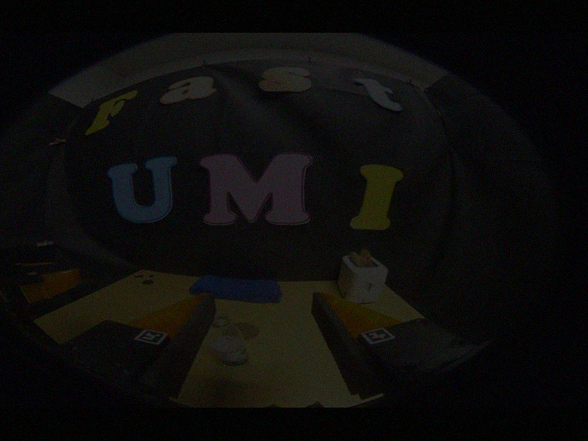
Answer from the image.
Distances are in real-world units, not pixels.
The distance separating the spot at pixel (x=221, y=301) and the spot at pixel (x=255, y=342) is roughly 0.257 m.
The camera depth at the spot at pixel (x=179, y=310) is 0.100 m.
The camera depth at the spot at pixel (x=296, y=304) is 0.655 m.
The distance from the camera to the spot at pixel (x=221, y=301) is 0.634 m.
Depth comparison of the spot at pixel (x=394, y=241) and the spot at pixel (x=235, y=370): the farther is the spot at pixel (x=394, y=241).
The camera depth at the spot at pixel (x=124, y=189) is 0.591 m.
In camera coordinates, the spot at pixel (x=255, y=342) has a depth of 0.439 m.
